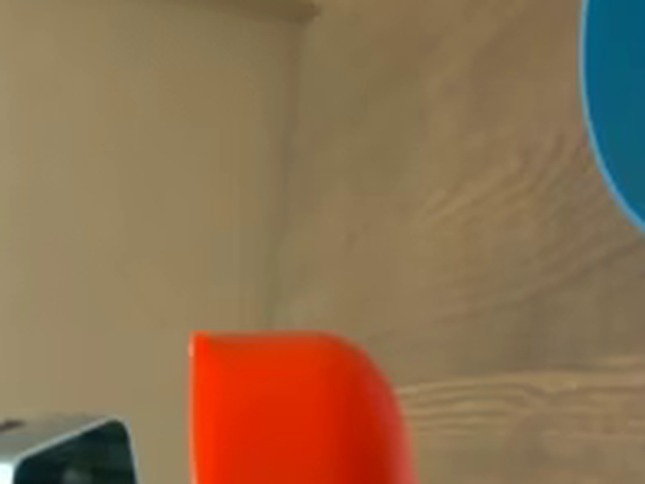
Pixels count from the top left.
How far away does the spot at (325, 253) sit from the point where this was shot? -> Its depth is about 0.897m.
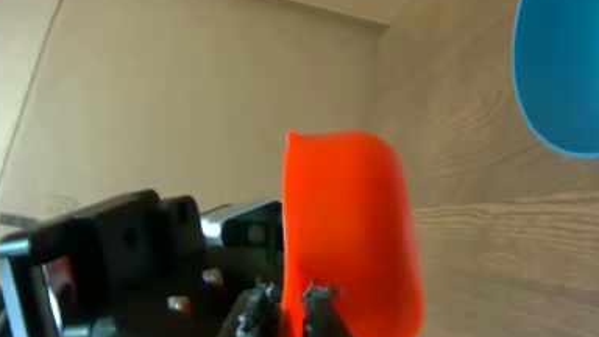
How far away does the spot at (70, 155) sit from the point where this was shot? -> Its depth is about 0.916m.
